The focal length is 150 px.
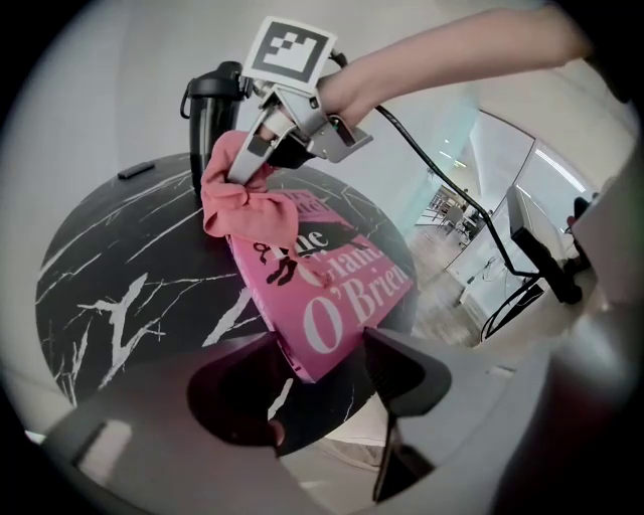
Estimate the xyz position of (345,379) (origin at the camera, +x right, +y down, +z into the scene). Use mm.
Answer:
(19, 98, 102)

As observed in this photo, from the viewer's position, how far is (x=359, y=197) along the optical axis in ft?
1.448

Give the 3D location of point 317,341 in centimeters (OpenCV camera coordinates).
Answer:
(-0.3, 5.6, 9.4)

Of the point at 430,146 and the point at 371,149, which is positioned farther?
the point at 430,146

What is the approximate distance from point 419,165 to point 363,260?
5.367ft

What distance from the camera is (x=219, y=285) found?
0.128m

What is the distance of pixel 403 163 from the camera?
110.3 centimetres

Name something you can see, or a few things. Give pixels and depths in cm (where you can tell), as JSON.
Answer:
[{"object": "cloth", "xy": [242, 206], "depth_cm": 15.6}, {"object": "cover", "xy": [322, 292], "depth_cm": 12.5}, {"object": "small dark bar", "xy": [136, 171]}, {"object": "tall black lidded mug", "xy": [208, 106]}]

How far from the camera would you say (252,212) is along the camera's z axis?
15.5 centimetres

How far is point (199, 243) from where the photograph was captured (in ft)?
0.496

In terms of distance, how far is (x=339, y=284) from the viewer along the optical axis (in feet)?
0.450

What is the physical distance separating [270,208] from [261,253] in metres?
0.058

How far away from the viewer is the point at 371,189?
3.831 ft

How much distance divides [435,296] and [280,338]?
1.676m

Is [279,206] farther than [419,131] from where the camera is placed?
No

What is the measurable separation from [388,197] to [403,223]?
0.634 m

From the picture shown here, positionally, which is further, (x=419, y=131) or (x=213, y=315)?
(x=419, y=131)

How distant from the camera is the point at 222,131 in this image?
165 millimetres
